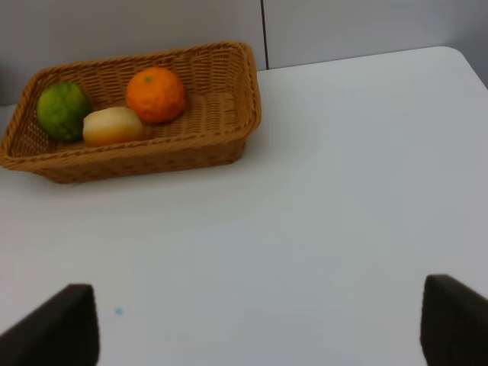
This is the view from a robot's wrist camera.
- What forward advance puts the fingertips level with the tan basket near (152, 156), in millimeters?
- About 385 millimeters
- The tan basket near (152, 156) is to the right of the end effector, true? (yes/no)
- No
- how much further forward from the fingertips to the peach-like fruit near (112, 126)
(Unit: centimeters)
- About 39.3 centimeters
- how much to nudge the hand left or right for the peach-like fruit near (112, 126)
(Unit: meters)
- 0.147 meters to the left
